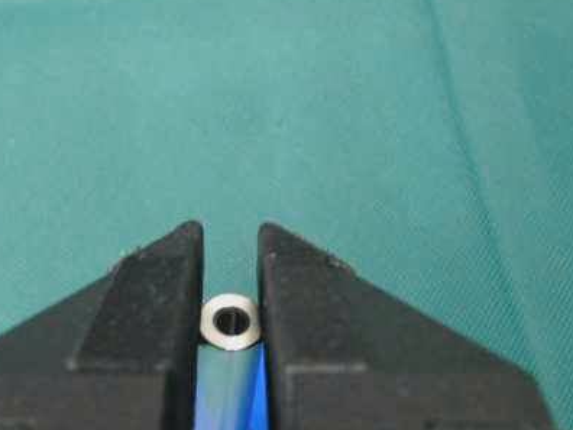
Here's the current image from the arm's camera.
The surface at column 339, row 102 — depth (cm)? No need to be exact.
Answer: About 29 cm.
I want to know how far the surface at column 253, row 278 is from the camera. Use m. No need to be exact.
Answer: 0.26 m, roughly.
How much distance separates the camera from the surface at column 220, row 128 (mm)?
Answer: Somewhere near 285 mm.
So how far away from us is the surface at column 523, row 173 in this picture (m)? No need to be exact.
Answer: Approximately 0.28 m.
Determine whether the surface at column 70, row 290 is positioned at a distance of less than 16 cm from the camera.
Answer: nope
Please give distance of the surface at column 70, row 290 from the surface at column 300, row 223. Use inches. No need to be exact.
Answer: Roughly 3 in.
